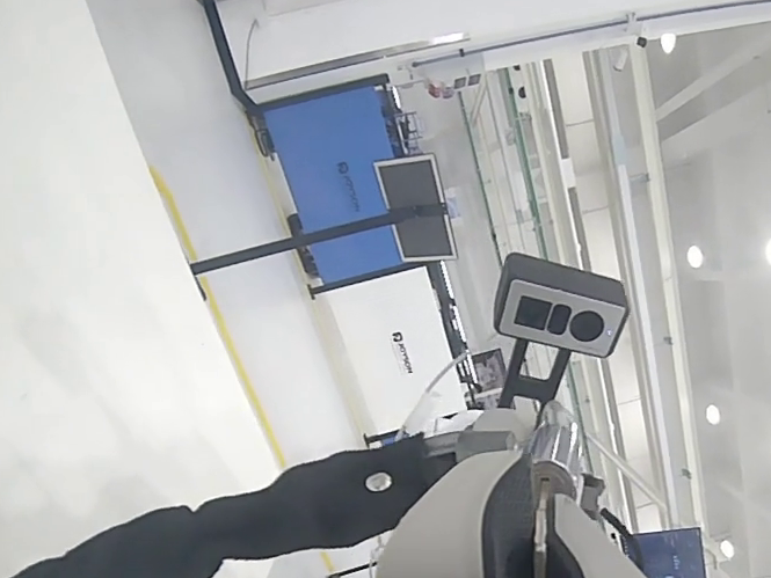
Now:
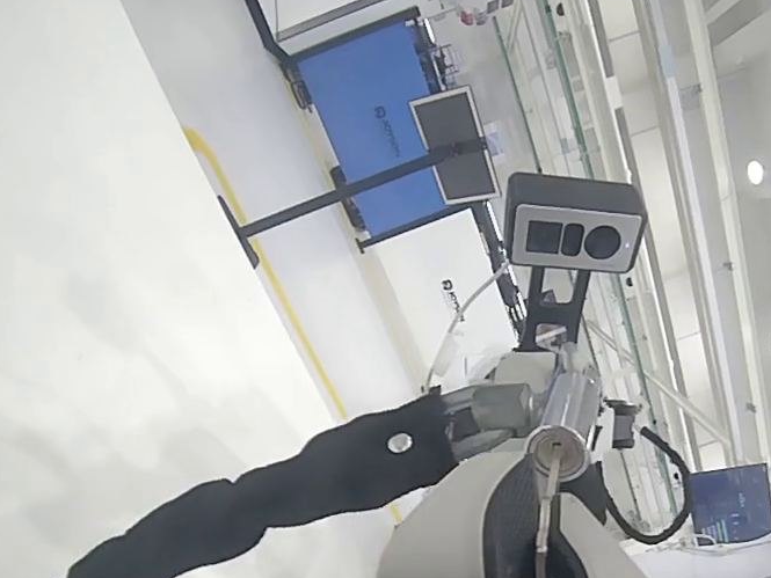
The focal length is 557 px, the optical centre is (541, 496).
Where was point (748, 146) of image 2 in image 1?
[689, 232]
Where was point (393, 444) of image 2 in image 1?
moved
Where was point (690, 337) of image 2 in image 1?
[630, 403]
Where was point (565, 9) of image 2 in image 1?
[526, 93]
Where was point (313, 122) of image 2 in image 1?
[274, 169]
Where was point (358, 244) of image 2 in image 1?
[310, 290]
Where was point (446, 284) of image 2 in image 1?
[396, 336]
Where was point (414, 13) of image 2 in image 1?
[383, 79]
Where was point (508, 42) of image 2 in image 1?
[471, 116]
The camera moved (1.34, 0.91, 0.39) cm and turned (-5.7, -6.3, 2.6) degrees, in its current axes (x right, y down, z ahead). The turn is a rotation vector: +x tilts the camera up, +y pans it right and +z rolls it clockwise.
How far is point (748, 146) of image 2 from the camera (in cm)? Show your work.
Match in image 1: (689, 232)
Lens distortion: too large to triangulate
Depth by eye: about 486.1 cm
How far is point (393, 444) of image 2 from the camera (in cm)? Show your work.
Match in image 1: it moved, so can't triangulate
Depth by eye: about 18.3 cm
